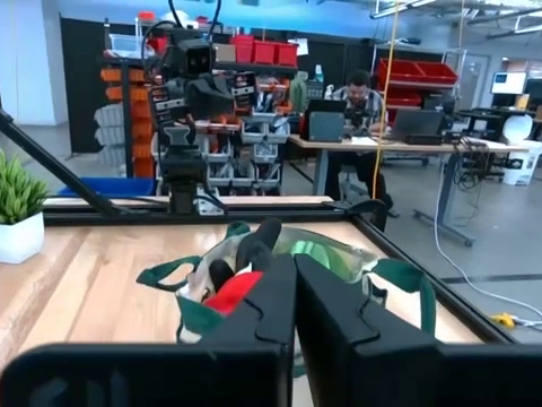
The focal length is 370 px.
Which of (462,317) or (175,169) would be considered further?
(175,169)

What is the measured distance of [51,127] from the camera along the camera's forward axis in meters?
4.965

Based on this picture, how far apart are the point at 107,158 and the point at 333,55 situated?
10.857ft

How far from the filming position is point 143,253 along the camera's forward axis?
60.3cm

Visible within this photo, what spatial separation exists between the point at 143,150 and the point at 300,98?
51.18 inches

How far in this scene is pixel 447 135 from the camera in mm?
2752

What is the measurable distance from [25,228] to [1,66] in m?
5.544

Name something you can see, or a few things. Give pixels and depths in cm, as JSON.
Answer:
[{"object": "desk", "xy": [407, 146], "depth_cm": 247.5}]

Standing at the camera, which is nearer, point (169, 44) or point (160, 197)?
point (169, 44)

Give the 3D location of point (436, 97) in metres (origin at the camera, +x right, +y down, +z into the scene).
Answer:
(2.088, -1.335, 4.701)

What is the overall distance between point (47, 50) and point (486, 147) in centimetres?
518.5

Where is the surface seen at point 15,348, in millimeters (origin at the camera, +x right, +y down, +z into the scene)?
(-274, 156, 378)

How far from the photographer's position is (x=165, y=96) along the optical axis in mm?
557

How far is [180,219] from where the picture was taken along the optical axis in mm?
728

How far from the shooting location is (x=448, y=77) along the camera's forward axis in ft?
15.356

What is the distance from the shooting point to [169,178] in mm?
715

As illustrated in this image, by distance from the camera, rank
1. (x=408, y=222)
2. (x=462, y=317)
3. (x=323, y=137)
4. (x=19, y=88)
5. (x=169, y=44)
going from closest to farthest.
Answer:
(x=462, y=317) → (x=169, y=44) → (x=323, y=137) → (x=408, y=222) → (x=19, y=88)

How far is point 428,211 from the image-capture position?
373.5 cm
